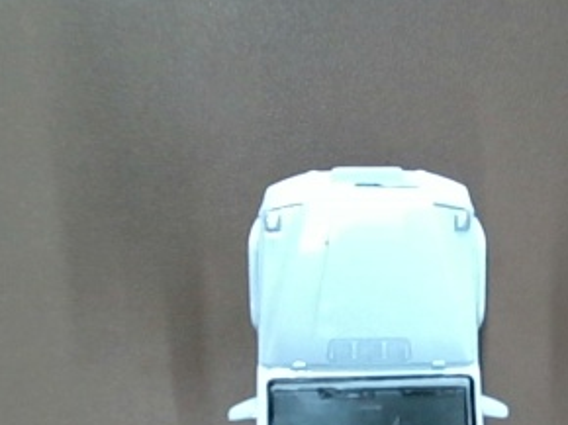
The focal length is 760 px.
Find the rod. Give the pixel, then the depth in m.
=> Not in frame.
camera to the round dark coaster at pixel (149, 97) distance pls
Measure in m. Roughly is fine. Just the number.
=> Can't see any round dark coaster.
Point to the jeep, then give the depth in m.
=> (369, 316), 0.16 m
